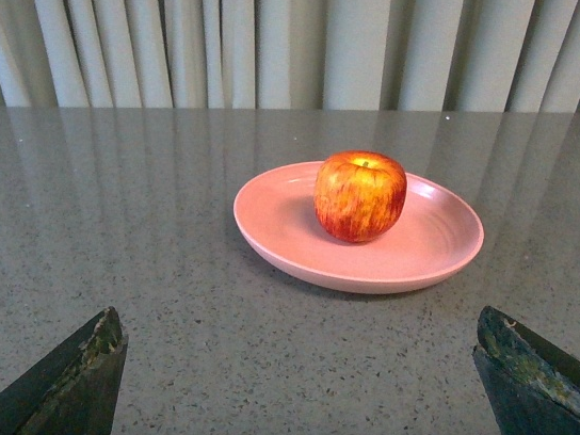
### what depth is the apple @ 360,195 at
It's roughly 301 millimetres from the lens.

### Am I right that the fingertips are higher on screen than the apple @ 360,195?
Nope.

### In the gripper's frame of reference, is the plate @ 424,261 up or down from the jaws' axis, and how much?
It's 113 millimetres down in the gripper's frame.

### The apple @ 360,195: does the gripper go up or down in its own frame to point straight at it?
Move down.

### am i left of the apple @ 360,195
Yep.

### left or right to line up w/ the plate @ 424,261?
Pretty sure it's right.

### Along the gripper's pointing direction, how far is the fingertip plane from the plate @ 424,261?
182 millimetres more.

